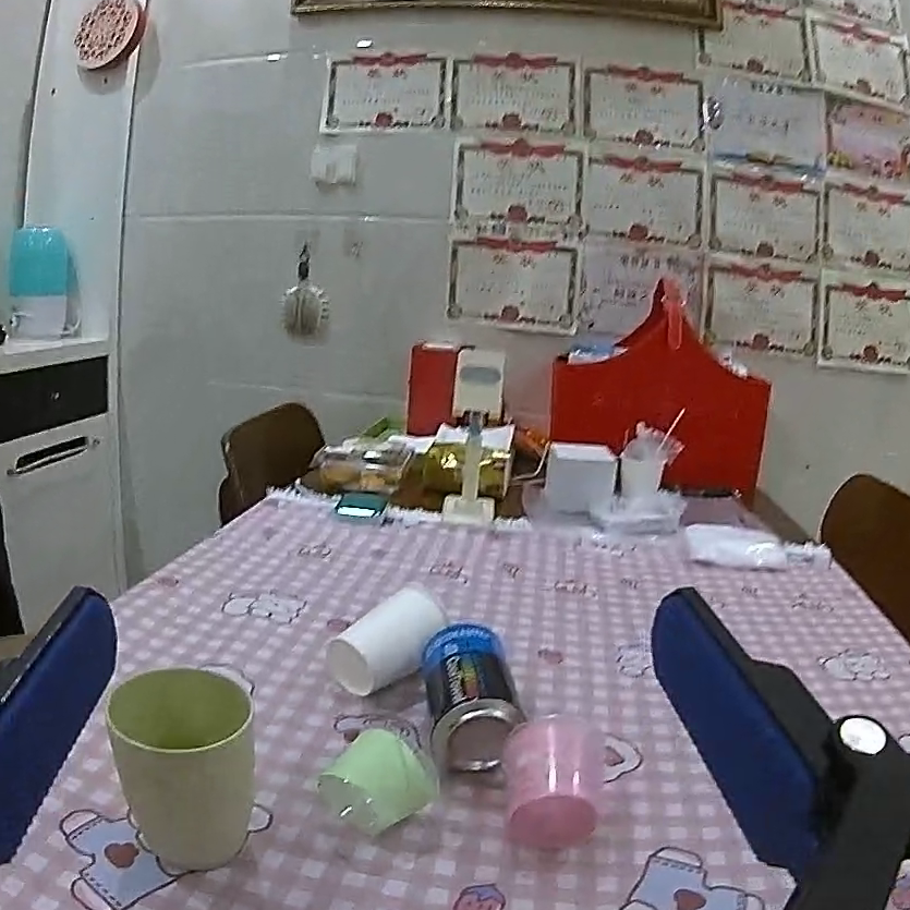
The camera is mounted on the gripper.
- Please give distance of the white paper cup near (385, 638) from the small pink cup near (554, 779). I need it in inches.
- 8 inches
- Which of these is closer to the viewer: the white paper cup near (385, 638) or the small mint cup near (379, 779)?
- the small mint cup
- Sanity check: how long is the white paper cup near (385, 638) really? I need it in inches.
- 4 inches
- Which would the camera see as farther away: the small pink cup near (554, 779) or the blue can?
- the blue can
